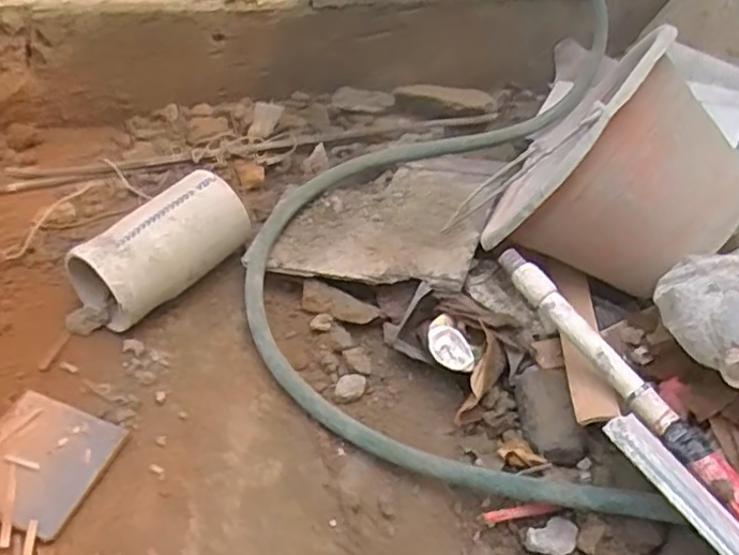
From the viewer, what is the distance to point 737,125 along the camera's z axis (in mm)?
838

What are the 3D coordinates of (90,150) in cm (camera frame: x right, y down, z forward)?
(-35.0, -15.9, 87.9)

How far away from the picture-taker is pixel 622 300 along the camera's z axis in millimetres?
748

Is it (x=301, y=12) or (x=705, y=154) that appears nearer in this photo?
(x=705, y=154)

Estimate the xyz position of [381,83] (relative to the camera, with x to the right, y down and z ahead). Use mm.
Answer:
(18, -282, 1018)

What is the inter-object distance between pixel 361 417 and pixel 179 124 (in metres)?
0.47

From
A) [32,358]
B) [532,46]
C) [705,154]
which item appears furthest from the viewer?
[532,46]

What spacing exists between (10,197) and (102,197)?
10.1 cm

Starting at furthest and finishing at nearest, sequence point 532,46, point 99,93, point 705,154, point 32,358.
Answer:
1. point 532,46
2. point 99,93
3. point 32,358
4. point 705,154

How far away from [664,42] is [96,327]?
1.927ft

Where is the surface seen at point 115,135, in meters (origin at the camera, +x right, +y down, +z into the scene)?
(-0.323, -0.180, 0.890)

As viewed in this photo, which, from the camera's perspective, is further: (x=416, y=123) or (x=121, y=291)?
(x=416, y=123)

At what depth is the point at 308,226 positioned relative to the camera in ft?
2.52

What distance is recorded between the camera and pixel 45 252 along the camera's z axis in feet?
2.48

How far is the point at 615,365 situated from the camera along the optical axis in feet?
1.83

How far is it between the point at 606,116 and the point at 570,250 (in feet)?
0.43

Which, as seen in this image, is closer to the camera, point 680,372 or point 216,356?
point 680,372

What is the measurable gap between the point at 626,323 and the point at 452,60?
0.51 meters

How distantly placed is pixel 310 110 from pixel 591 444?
0.57m

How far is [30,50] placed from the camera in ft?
2.63

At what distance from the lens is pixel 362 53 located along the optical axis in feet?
3.16

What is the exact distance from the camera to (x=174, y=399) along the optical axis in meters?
0.66

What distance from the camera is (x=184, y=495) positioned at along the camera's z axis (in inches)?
23.51
